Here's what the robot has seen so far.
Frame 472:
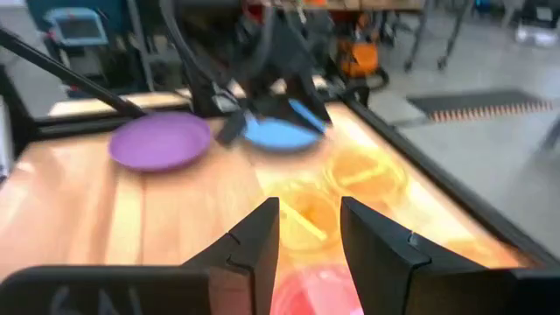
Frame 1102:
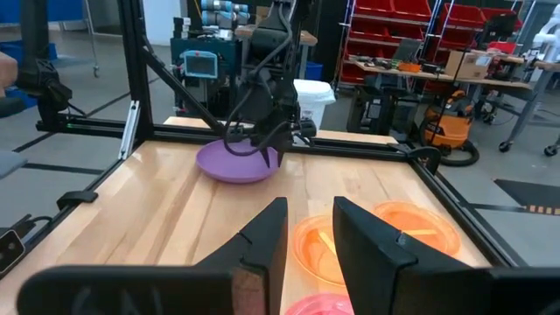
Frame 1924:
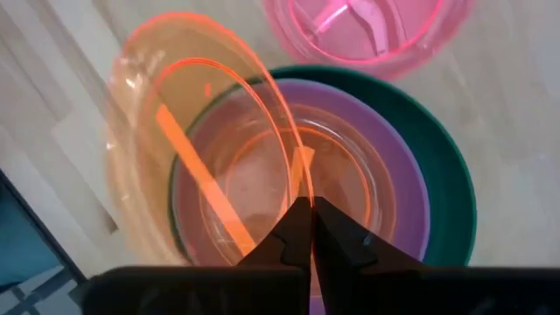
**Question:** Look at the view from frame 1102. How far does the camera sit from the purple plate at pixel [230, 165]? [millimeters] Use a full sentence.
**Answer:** The image puts the purple plate at pixel [230, 165] at a depth of 623 mm.

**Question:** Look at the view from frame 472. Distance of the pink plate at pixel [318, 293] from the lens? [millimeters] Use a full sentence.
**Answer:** The camera sees the pink plate at pixel [318, 293] at a depth of 320 mm.

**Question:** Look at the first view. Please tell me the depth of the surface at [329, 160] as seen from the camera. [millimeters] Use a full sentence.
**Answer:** The surface at [329, 160] is at a depth of 523 mm.

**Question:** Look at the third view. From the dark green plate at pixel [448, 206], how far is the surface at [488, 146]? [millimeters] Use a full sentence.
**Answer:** The straight-line distance between the dark green plate at pixel [448, 206] and the surface at [488, 146] is 72 mm.

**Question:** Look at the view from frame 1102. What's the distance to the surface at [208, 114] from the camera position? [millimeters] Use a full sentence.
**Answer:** Relative to the camera, the surface at [208, 114] sits at a depth of 681 mm.

